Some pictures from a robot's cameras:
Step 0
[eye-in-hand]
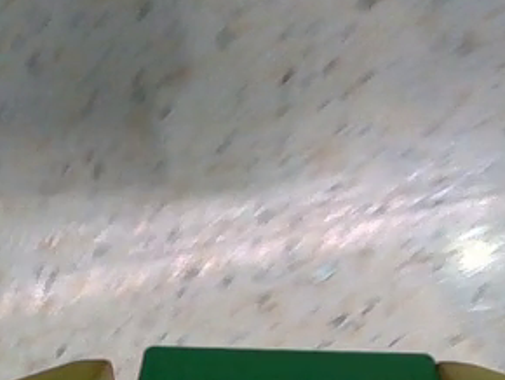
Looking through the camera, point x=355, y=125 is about 0.147 m away.
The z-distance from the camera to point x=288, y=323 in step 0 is 0.163 m.
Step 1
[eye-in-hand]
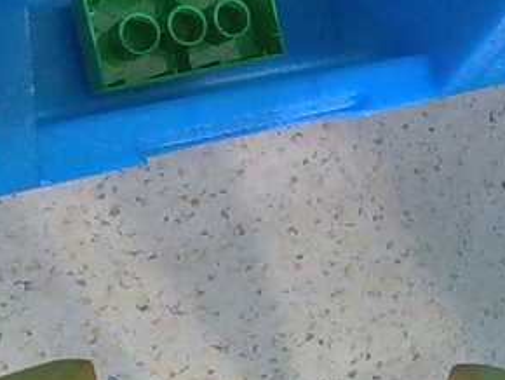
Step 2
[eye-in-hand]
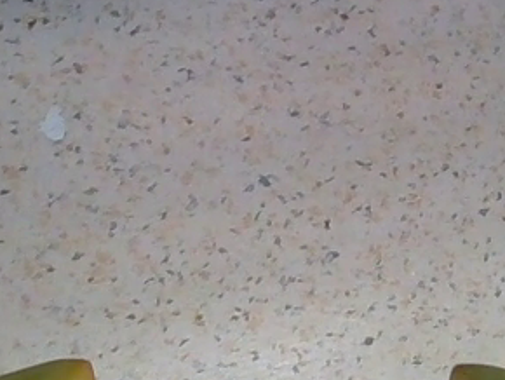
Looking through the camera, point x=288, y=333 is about 0.245 m away.
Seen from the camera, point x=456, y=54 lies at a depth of 0.264 m.
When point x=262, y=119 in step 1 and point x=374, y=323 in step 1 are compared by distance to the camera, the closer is point x=262, y=119 in step 1.
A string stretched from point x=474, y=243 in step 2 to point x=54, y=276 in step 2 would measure 0.162 m.
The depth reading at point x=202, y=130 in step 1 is 0.188 m.
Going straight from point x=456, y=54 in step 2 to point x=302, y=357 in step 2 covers 0.131 m.
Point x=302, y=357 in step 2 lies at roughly 0.247 m from the camera.
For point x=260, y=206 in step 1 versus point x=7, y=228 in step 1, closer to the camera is point x=7, y=228 in step 1.
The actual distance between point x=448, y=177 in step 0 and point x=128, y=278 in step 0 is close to 0.076 m.
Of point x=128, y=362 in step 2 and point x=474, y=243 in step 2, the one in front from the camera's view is point x=128, y=362 in step 2.
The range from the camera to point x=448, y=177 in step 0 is 0.155 m.
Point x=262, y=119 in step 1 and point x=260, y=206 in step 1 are 0.066 m apart.
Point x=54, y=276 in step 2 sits 0.213 m from the camera.
